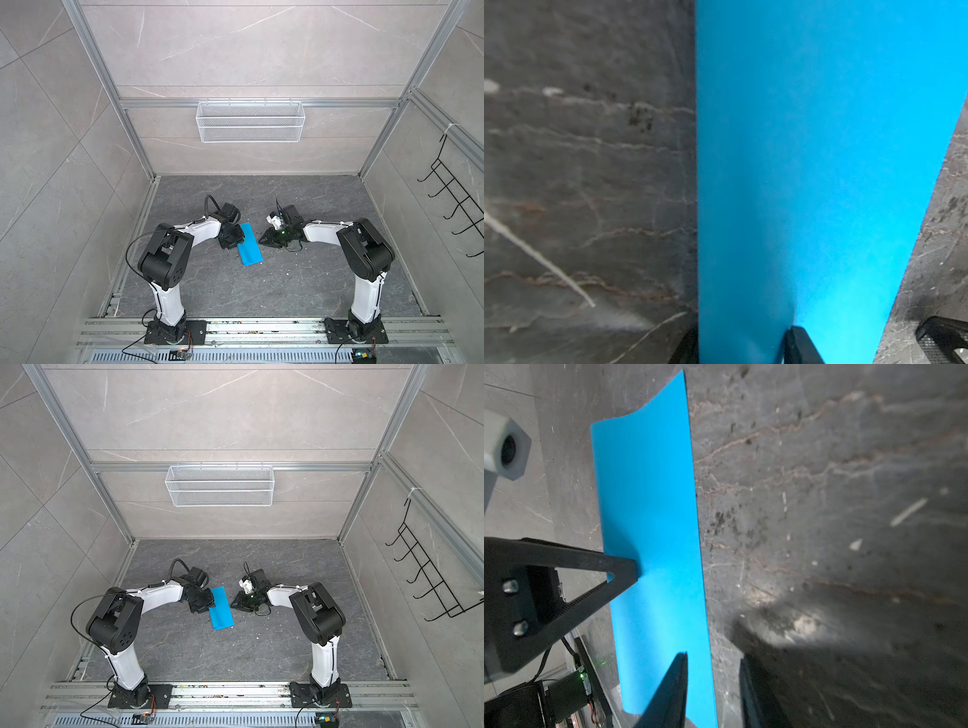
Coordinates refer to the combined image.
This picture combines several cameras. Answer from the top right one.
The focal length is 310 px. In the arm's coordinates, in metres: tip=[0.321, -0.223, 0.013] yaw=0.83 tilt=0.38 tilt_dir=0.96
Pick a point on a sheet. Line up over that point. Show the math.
Sheet: at (819, 123)
Where the gripper would land: (740, 352)
Offset right in the image ~ 0.022 m
Offset up in the image ~ 0.063 m
Image right, in the arm's axes = (cos(yaw), sin(yaw)) = (cos(0.83), sin(0.83)) = (0.675, 0.738)
Image up, in the arm's axes = (-sin(yaw), cos(yaw)) = (-0.738, 0.675)
Move = offset right * image right + offset up * image up = 0.022 * (0.675, 0.738) + 0.063 * (-0.738, 0.675) = (-0.032, 0.059) m
Goal = tip + move = (0.321, -0.223) + (-0.032, 0.059) = (0.289, -0.164) m
Length of the move = sqrt((-0.032)**2 + 0.059**2) = 0.067 m
Lined up already (within 0.02 m)? 0.067 >= 0.02, so no
